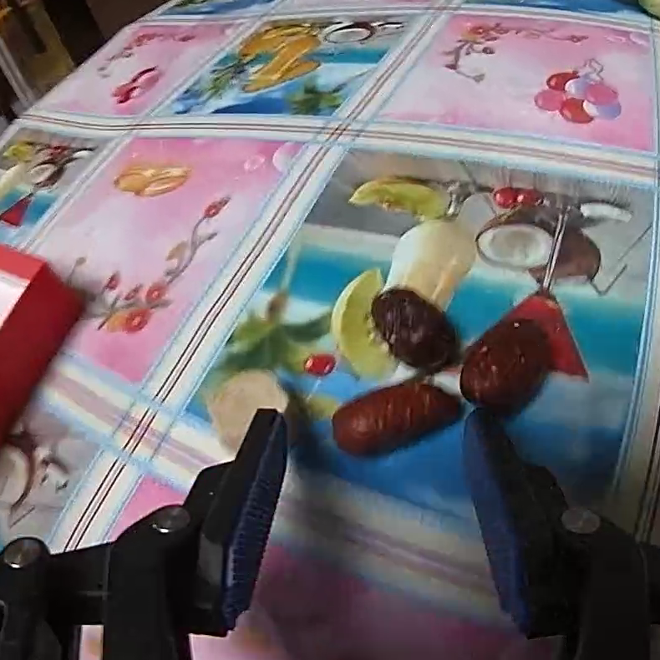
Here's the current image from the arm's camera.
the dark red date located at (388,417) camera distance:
4.8 in
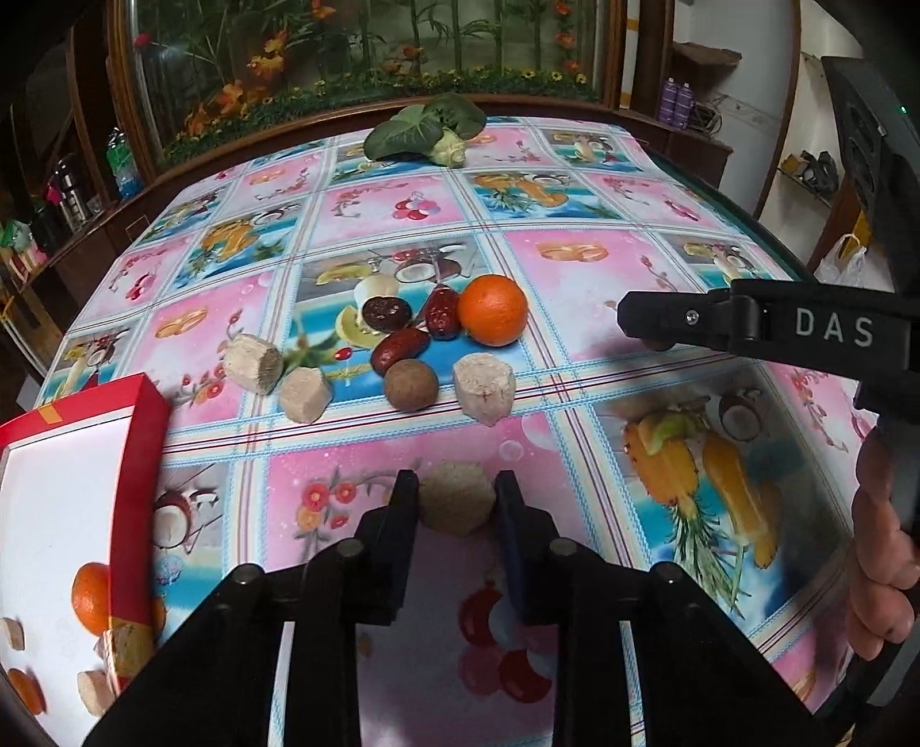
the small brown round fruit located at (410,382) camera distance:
5.5 in
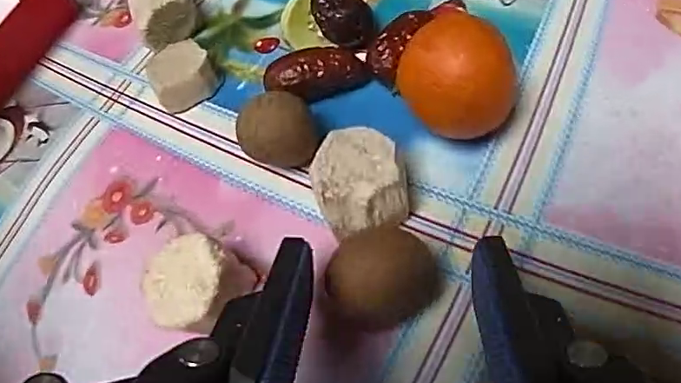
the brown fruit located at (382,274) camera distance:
4.5 in
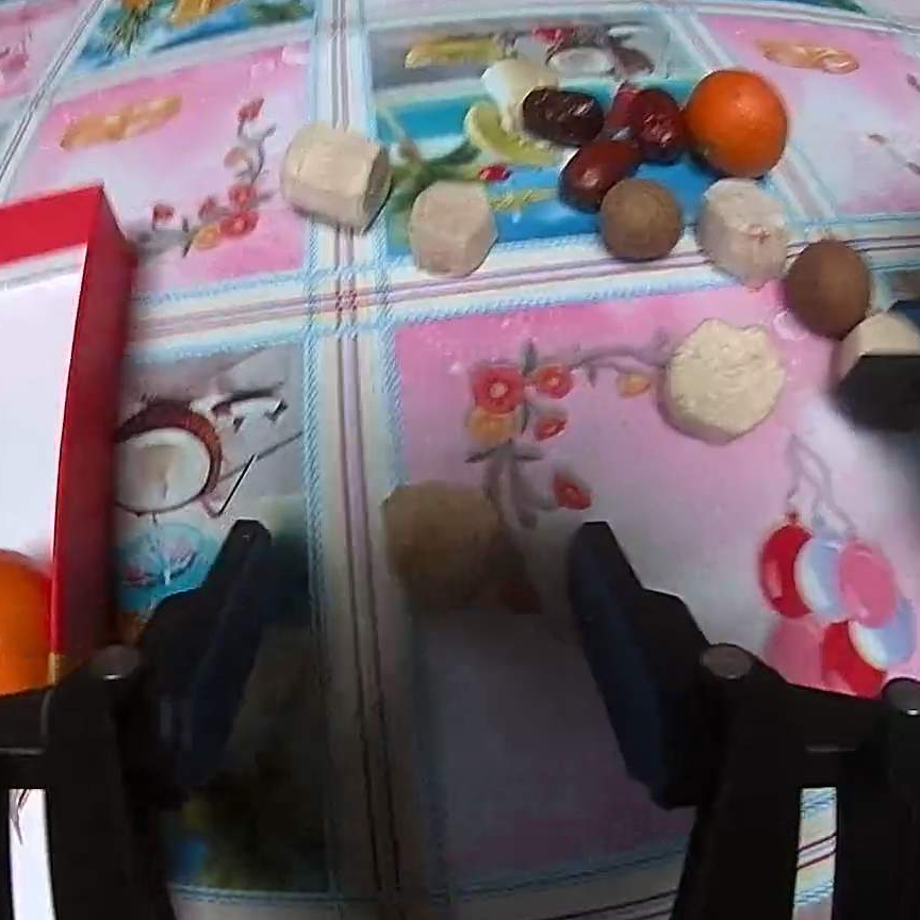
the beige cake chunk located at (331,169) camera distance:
6.5 in
